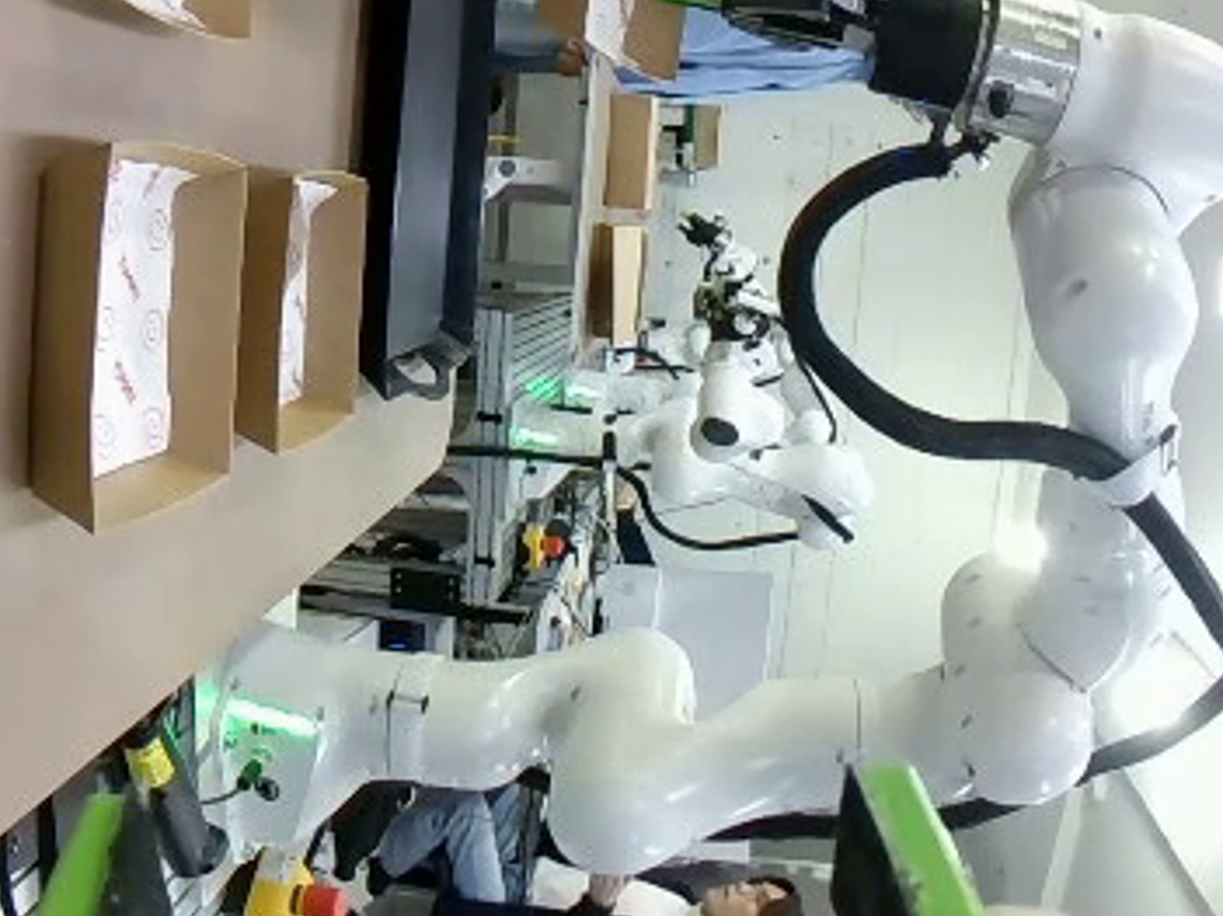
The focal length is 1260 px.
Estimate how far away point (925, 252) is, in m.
4.84
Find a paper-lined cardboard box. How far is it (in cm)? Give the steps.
Position in the image: (304, 217)
Endpoints: (292, 448), (309, 173)
Span in pixels = sqrt((309 - 292)**2 + (448 - 173)**2) = 276 px
Physical span ~ 14.8 cm
Distance = focal length * physical span / span in pixels = 1260 * 14.8 / 276 = 67.6 cm
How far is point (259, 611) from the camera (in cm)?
69.9
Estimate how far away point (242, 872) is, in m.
1.11
